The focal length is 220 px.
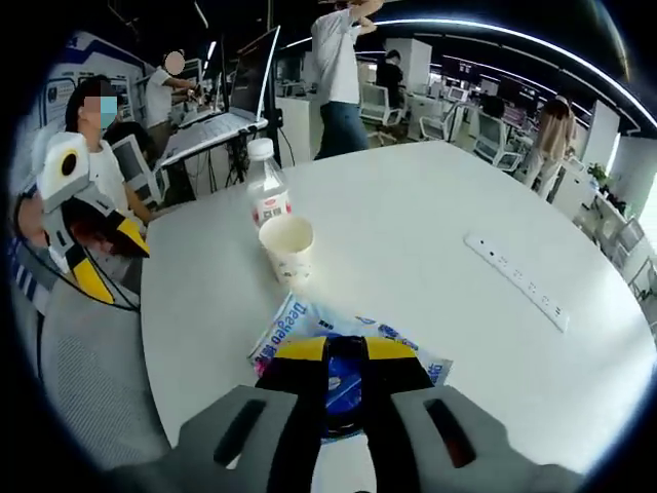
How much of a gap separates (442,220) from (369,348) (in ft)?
1.274

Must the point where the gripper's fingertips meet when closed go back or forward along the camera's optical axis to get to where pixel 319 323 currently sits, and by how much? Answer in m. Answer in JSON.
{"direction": "forward", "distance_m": 0.110}

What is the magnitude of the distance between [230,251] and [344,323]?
225mm

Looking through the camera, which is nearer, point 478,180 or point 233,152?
point 478,180

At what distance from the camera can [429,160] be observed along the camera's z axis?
25.77 inches

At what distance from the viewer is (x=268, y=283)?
291 mm

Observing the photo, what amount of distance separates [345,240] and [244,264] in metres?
0.168

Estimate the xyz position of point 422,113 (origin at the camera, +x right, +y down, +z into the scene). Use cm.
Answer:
(117.2, -177.6, 252.5)

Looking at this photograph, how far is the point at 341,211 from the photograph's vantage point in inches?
16.58

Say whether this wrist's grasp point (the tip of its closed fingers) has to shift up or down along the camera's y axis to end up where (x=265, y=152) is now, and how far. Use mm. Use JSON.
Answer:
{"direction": "up", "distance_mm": 155}

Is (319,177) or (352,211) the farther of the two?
(319,177)

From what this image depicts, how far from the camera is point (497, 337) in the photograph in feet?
0.730

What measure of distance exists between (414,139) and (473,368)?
333.1 cm

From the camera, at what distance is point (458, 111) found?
272.3 cm

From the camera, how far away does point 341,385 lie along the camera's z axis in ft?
0.562

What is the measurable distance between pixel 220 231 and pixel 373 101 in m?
2.971

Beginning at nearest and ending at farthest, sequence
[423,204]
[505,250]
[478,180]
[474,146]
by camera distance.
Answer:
1. [505,250]
2. [423,204]
3. [478,180]
4. [474,146]

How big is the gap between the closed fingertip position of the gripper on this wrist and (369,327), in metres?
0.123

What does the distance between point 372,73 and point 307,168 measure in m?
4.998

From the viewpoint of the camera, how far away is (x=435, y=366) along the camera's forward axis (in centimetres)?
19.5

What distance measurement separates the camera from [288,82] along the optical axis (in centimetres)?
427.2

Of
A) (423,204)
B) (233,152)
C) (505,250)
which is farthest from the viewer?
(233,152)

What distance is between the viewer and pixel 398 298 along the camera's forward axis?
0.915ft

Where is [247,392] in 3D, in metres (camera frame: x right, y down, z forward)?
(-0.028, 0.048, 0.051)

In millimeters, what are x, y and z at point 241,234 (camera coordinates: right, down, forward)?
(-176, -9, 364)

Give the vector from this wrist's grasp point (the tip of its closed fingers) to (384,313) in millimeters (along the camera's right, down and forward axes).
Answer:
(46, 40, 134)

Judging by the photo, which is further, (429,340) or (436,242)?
(436,242)
